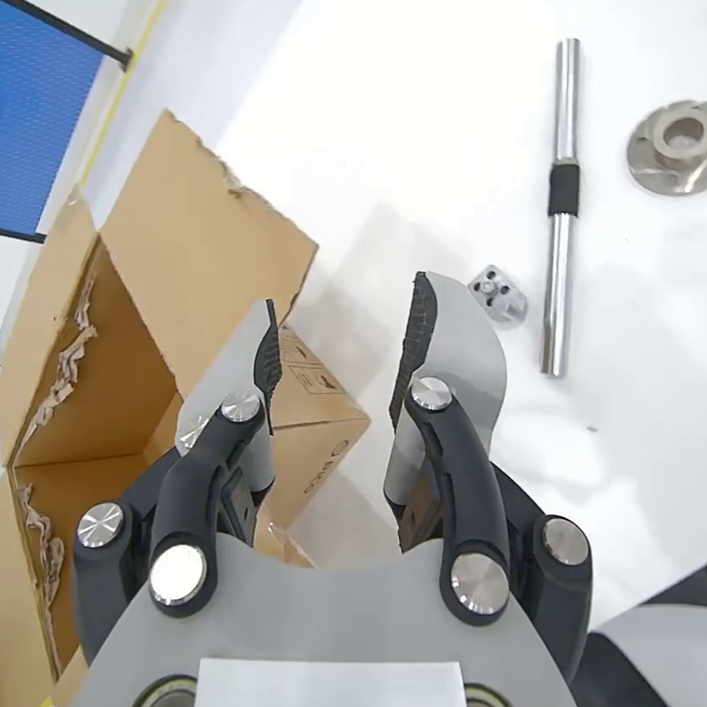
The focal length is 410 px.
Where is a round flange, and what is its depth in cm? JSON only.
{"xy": [684, 149], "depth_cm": 21.0}
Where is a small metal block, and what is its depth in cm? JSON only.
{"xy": [498, 296], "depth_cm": 28.6}
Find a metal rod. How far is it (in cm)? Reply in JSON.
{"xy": [561, 141], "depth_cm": 26.1}
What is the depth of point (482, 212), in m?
0.303
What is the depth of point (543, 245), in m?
0.272
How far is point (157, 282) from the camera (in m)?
0.282
